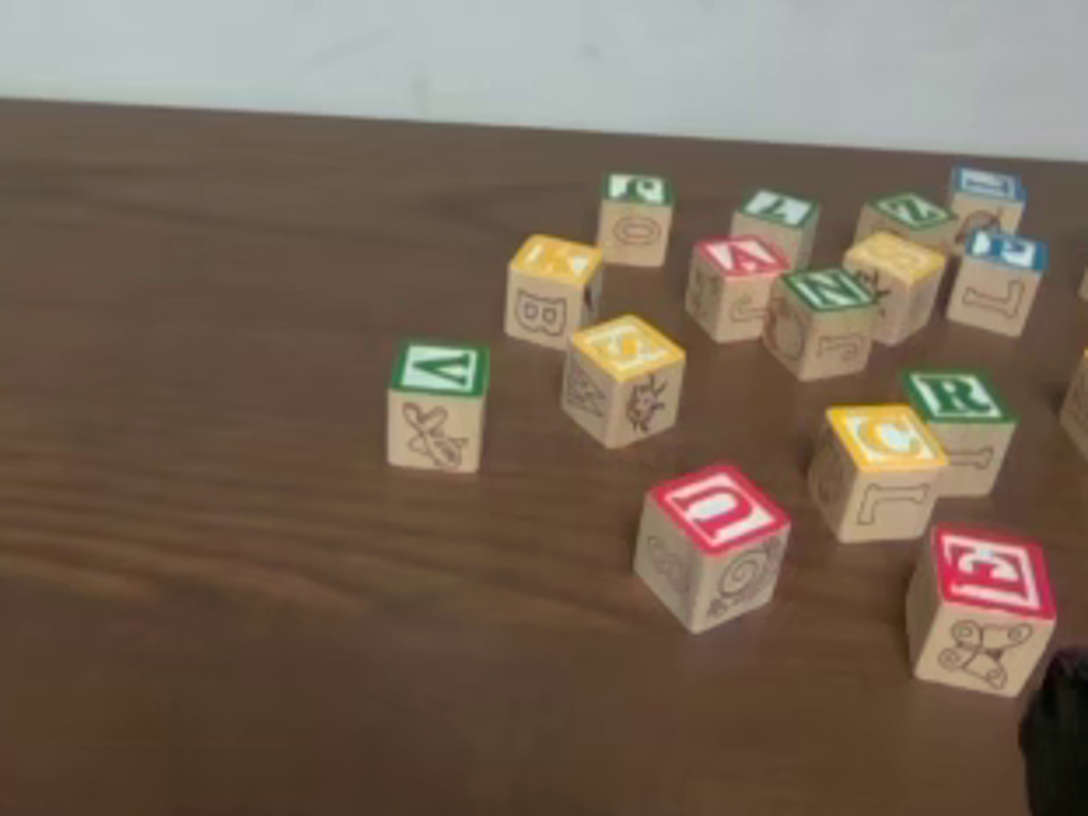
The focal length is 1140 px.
> Quick one: the block at (715, 523) wider than 0.02 m?
Yes
> If the camera stays put, does the block at (715, 523) need to go right or left to end up horizontally centred?
left
